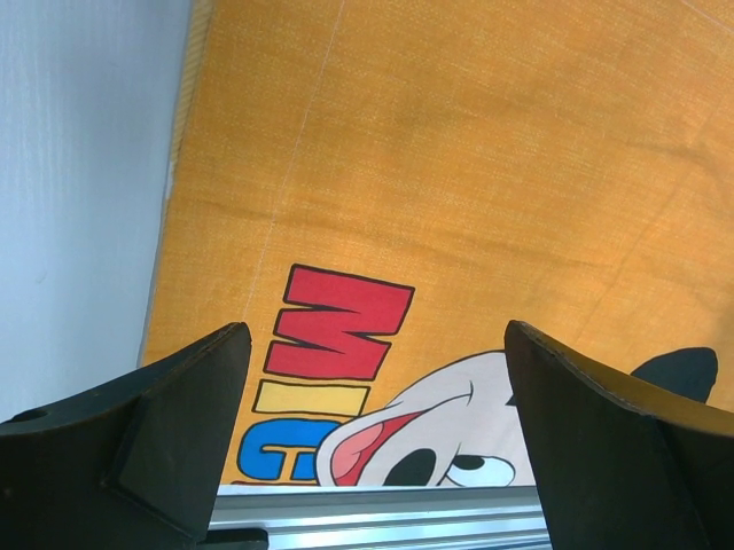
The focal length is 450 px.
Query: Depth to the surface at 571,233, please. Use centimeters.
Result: around 27.6 centimeters
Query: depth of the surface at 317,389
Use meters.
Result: around 0.285 meters
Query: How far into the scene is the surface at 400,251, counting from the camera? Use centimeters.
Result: around 25.1 centimeters
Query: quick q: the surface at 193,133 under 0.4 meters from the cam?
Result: yes
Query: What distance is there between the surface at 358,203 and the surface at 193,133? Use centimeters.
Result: around 8.3 centimeters
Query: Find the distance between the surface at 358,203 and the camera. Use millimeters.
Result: around 230 millimeters
